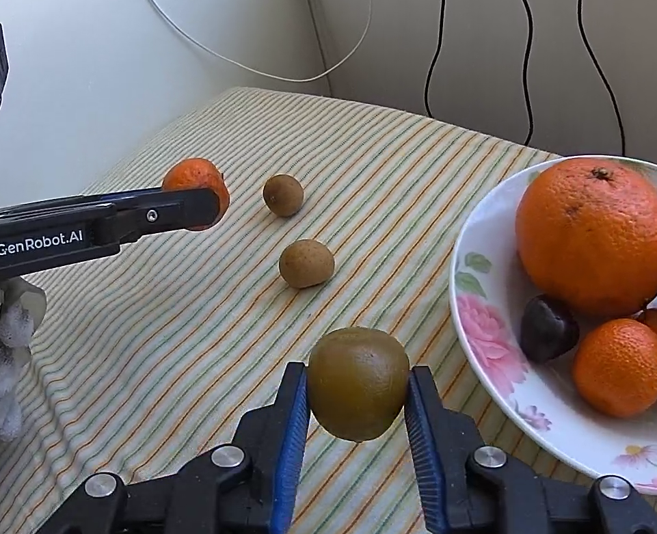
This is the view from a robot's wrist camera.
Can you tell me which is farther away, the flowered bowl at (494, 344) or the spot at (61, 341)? spot at (61, 341)
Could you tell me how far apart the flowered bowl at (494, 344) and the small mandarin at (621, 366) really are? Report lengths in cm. 4.9
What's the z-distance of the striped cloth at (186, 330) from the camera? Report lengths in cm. 22.2
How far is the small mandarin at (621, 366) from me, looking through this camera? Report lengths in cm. 11.4
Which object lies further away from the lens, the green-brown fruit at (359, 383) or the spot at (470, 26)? spot at (470, 26)
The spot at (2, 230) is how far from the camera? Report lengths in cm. 10.6
